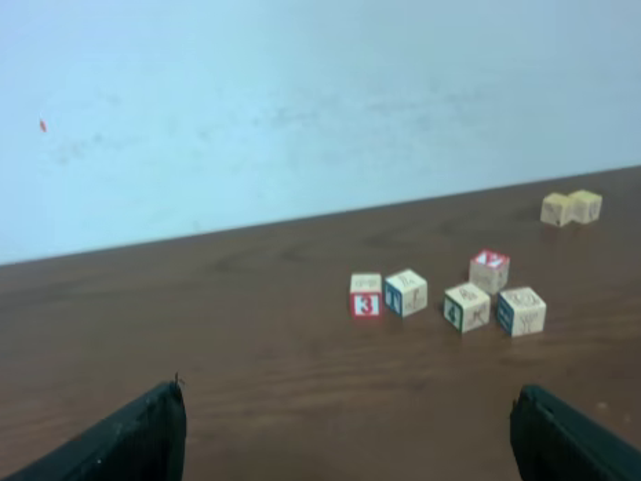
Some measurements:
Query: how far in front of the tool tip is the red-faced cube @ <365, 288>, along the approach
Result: 29.9 centimeters more.
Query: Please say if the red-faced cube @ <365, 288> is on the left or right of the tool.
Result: The answer is right.
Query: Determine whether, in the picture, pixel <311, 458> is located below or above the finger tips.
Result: Pixel <311, 458> appears below the finger tips in the picture.
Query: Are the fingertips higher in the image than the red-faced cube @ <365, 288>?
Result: No.
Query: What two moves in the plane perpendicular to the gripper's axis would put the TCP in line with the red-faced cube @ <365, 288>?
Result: It's 1.6 centimeters right and 15.2 centimeters down in the gripper's frame.
